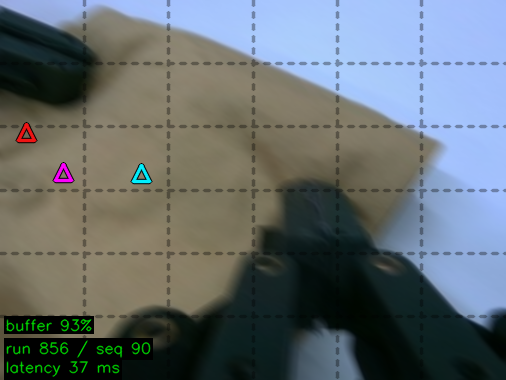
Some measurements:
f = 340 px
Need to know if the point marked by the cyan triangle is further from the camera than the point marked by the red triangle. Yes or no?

no

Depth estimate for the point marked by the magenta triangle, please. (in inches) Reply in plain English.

The point marked by the magenta triangle sits about 5.5 inches away.

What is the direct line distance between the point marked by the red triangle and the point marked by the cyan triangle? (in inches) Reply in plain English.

About 3.0 inches, straight-line.

